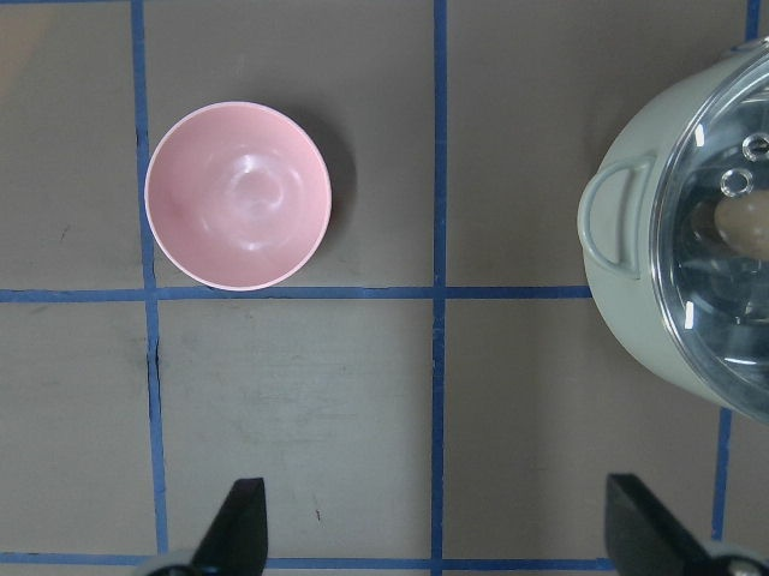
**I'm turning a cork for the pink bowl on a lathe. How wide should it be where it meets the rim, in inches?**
4.9

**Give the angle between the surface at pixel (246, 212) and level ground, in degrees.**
2

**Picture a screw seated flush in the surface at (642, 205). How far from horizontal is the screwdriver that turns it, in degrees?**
10

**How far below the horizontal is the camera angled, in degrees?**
84

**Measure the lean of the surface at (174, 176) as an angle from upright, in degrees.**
25

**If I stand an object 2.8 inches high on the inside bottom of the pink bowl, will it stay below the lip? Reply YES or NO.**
NO

